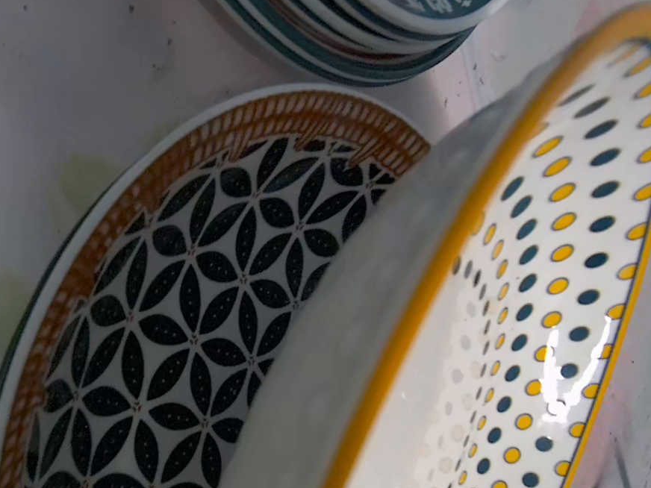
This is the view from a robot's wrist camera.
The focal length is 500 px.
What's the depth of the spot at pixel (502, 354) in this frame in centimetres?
19.3 centimeters.
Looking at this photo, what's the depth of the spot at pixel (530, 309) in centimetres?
18.9 centimeters.
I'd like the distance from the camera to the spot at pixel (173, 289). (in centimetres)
13.8 centimeters.
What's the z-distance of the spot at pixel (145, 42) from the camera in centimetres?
15.6 centimeters.
